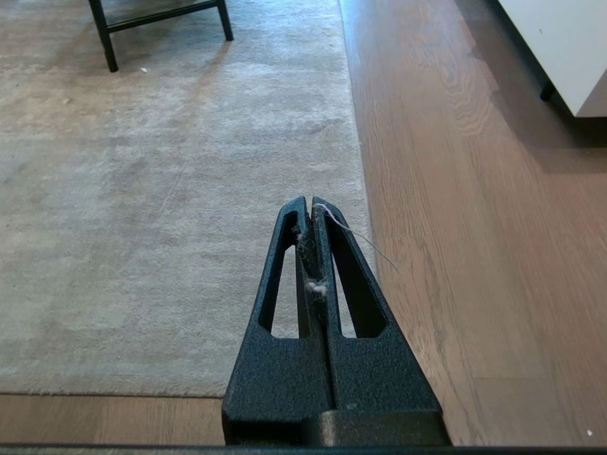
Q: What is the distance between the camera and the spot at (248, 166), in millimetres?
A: About 1017 millimetres.
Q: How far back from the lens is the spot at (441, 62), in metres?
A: The depth is 1.314 metres.
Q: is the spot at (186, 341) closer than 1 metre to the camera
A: yep
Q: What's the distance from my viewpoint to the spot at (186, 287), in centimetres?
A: 80.7 centimetres, roughly.
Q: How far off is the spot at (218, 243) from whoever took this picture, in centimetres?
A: It's roughly 87.3 centimetres from the lens.
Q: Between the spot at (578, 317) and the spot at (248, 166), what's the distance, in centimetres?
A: Just about 76.8 centimetres.
